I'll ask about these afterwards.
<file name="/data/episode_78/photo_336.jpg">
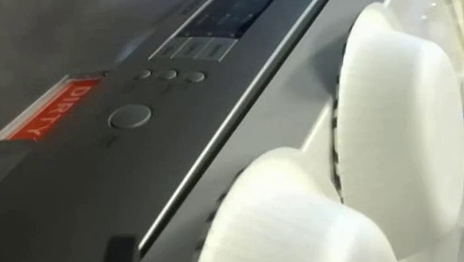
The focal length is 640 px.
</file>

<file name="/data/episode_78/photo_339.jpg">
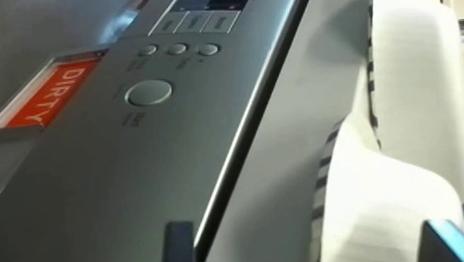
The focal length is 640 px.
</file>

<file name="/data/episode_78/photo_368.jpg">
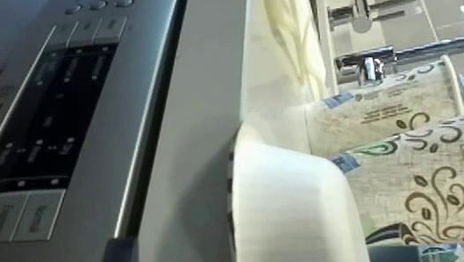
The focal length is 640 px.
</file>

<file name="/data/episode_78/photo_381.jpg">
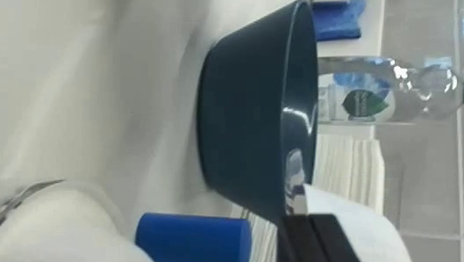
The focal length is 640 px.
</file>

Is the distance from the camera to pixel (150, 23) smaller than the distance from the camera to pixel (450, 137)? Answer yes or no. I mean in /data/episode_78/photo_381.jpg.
yes
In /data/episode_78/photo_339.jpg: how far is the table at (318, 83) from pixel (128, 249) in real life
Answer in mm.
roughly 119mm
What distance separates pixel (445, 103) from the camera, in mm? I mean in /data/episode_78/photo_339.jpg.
roughly 296mm
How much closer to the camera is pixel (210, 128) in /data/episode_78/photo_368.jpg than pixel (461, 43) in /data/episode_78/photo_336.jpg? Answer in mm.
289mm
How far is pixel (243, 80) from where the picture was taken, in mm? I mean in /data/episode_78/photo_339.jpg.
roughly 297mm
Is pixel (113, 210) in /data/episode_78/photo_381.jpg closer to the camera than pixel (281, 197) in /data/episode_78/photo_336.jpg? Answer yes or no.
no
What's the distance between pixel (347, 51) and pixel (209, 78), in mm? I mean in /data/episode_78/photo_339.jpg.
roughly 65mm
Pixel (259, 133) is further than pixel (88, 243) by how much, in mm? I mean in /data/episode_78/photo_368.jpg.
roughly 40mm
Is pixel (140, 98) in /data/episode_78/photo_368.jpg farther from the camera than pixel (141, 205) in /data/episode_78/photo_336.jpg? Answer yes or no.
yes
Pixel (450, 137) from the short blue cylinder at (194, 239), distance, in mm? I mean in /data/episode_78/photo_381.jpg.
roughly 562mm
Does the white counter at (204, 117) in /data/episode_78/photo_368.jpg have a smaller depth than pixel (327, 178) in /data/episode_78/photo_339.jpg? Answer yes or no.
no
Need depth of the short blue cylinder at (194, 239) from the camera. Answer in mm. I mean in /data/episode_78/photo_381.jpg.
roughly 347mm
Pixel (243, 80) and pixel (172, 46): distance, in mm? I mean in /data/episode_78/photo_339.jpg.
roughly 58mm
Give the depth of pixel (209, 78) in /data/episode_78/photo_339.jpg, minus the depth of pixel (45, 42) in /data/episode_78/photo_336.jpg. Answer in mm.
-890mm
